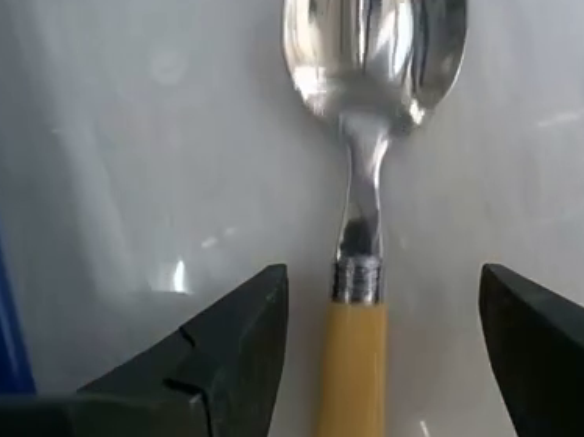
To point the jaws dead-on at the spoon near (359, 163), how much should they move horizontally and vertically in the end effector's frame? Go 8 mm left and 23 mm up.
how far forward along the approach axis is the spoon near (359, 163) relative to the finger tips 20 mm in the pointing direction.
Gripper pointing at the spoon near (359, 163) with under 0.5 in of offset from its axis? no
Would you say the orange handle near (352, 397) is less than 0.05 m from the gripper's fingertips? yes
